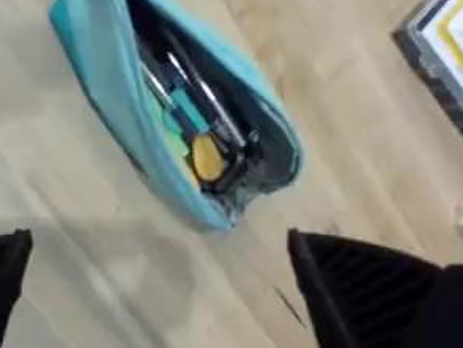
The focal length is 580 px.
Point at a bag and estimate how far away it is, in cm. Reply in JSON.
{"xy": [125, 59], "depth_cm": 40.0}
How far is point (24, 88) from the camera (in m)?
0.454
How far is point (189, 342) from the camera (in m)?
0.510
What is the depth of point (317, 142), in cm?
53.8
